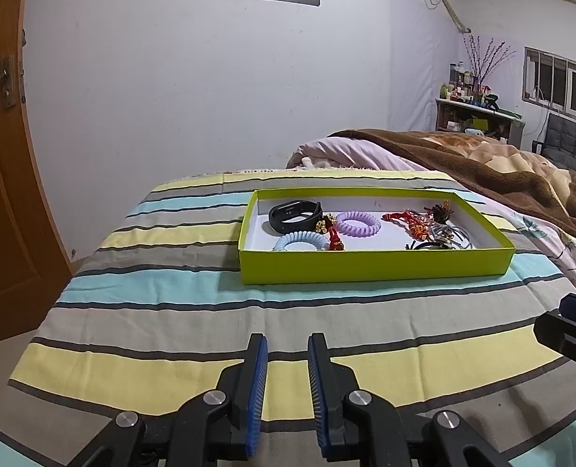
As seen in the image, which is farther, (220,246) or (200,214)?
(200,214)

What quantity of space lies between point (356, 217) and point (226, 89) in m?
1.171

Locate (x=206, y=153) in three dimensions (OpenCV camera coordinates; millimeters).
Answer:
(-385, -390, 1310)

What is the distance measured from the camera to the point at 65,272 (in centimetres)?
79.9

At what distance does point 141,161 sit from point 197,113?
0.332 m

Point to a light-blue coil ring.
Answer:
(299, 236)

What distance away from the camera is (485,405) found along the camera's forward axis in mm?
128

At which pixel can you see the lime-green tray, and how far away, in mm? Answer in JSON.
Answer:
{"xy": [376, 267], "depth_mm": 238}

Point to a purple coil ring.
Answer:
[358,222]

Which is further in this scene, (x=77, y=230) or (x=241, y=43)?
(x=241, y=43)

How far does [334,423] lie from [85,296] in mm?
272

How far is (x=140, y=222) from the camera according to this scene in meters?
0.371

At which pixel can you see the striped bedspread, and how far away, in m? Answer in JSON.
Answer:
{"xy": [181, 295], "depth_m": 0.237}

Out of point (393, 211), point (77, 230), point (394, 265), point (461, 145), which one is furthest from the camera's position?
point (77, 230)

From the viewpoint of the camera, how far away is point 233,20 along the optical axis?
3.570 feet

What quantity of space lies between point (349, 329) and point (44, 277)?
1079 millimetres

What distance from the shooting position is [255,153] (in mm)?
1451

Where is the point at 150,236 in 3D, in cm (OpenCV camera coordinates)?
(-17.1, 0.1, 33.2)

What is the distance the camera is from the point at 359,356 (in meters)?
0.177

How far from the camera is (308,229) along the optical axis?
32.2cm

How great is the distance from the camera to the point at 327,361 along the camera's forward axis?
9.3cm
